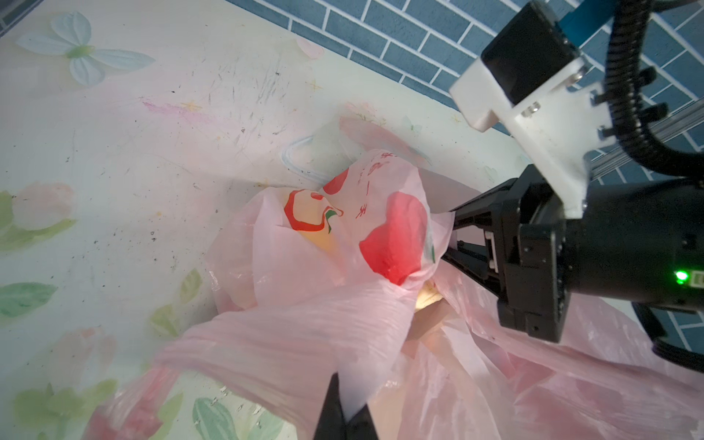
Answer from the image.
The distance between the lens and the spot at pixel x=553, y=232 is 108 mm.
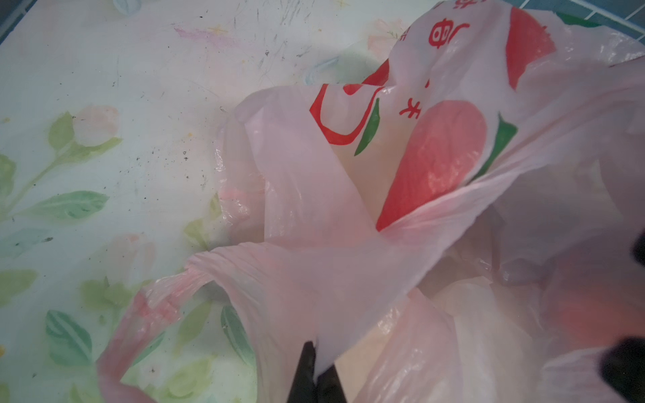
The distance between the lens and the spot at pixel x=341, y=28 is 329 mm.
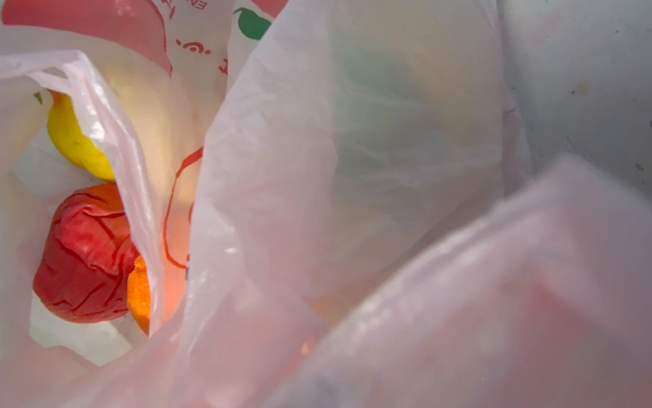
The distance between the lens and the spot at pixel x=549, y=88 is 181 mm.
